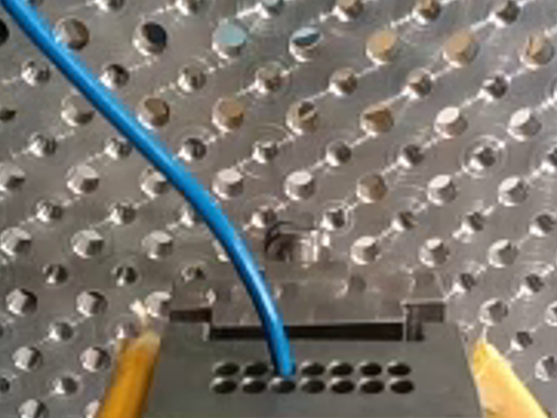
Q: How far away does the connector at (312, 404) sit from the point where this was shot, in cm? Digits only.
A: 10.9
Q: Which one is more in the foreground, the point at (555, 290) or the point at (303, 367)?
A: point at (303, 367)
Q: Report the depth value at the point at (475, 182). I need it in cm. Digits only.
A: 26.0
